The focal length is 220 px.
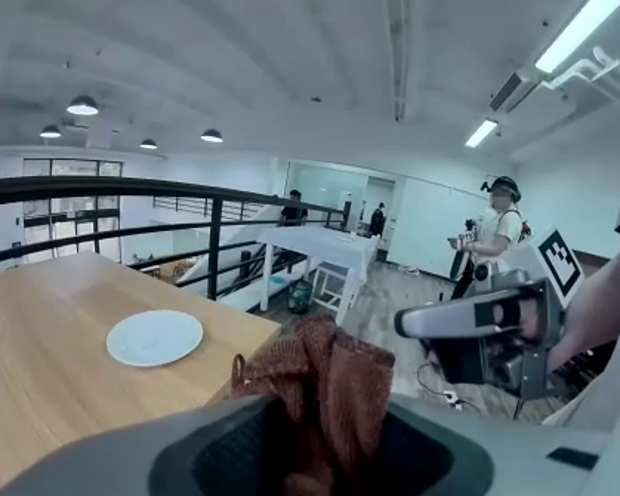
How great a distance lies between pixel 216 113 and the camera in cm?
569.4

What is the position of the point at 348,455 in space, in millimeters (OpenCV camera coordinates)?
(15, 80, 64)

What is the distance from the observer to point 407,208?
5.004 metres

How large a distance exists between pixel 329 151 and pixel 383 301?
3.994 m

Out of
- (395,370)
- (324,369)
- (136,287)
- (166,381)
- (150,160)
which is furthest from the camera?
(150,160)

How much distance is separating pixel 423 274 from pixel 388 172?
250.1 centimetres

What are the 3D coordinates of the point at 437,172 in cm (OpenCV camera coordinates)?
(284.3, -178.5, 462.3)

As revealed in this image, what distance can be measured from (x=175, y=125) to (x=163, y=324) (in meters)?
7.825

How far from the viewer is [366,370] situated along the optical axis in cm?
7.2

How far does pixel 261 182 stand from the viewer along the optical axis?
5852mm

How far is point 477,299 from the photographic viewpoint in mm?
142

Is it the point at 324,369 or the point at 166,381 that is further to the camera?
the point at 166,381

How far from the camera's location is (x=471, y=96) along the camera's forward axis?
9.624 feet

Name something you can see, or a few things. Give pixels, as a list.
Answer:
- reddish-brown cloth (327, 412)

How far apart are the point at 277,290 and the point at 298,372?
7.447 feet

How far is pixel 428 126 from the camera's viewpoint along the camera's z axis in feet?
14.866

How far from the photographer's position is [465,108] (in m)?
3.315

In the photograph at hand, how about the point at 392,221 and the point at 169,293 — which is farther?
the point at 392,221
